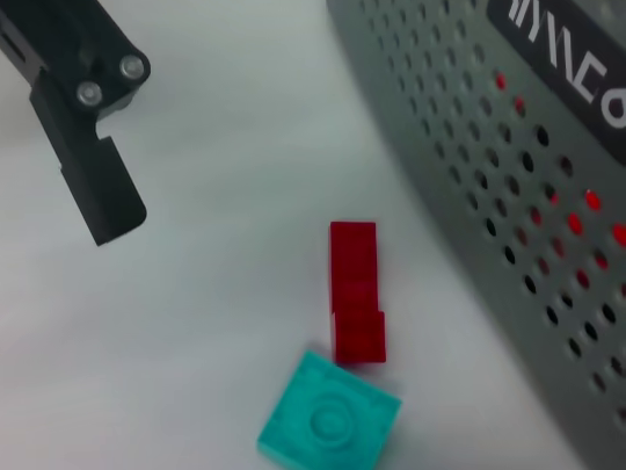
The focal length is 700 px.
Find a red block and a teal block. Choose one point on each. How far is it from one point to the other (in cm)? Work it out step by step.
Red block: pixel (357, 291), depth: about 22.6 cm
Teal block: pixel (330, 429), depth: about 20.3 cm
Difference in the image plane: about 3.8 cm
Depth difference = 22.6 - 20.3 = 2.3 cm
Straight-line distance = sqrt(difference in the image plane^2 + depth difference^2) = sqrt(3.8^2 + 2.3^2) = 4.4 cm
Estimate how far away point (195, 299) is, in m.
0.235
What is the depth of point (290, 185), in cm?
26.3
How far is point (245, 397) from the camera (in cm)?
21.6
